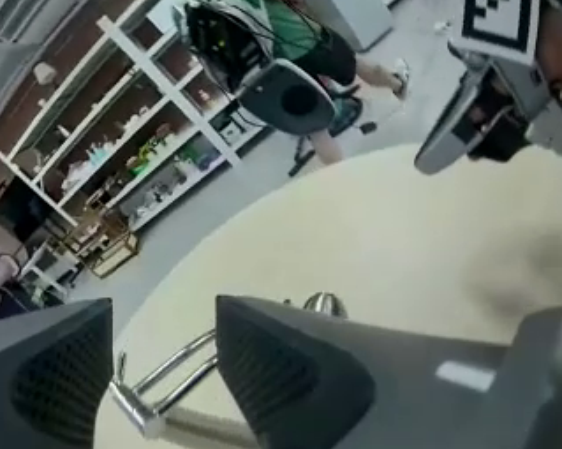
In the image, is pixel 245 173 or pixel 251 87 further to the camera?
pixel 245 173

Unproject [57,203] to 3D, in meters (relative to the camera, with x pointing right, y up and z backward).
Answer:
(-2.756, 0.169, -2.542)

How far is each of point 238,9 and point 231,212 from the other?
166.6cm

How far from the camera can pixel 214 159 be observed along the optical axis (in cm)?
277.0

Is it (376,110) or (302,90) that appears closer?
(302,90)

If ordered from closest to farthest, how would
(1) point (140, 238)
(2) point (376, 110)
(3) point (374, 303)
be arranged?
1. (3) point (374, 303)
2. (2) point (376, 110)
3. (1) point (140, 238)

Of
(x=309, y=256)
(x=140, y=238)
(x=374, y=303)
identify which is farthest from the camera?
(x=140, y=238)

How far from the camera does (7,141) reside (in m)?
2.245

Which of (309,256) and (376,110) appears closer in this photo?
(309,256)

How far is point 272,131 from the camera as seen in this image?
113.90 inches

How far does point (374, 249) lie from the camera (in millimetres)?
427

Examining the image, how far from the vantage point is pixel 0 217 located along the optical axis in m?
2.423

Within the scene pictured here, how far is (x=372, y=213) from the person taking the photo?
46.7 centimetres

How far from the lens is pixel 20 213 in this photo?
8.279 ft

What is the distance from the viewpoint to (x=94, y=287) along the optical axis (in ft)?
9.114

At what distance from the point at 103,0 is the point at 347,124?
2.975 metres

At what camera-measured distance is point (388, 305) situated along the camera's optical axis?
0.362 metres

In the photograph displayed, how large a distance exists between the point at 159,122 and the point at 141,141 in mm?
346

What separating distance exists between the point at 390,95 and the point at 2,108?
4516 millimetres

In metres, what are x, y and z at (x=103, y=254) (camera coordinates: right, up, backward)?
(-2.194, -0.475, -2.896)

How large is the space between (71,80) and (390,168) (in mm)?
2819

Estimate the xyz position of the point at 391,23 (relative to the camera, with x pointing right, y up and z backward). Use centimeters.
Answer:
(142.0, 207.6, -261.4)

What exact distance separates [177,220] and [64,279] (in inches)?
108.43
